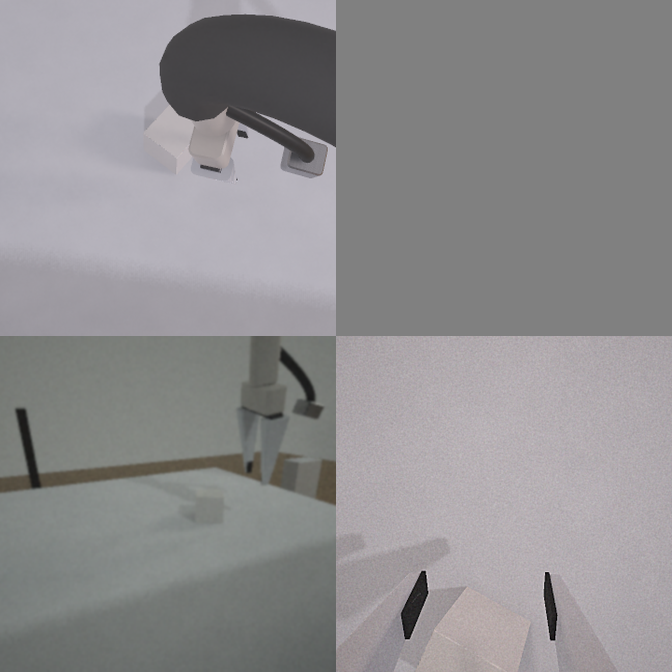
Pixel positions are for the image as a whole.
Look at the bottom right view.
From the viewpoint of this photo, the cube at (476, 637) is 173 millimetres away.
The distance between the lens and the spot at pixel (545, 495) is 187 millimetres.
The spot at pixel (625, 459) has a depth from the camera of 171 millimetres.
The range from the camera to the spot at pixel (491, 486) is 195 millimetres.
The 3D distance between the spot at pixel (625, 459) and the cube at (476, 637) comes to 138 millimetres.
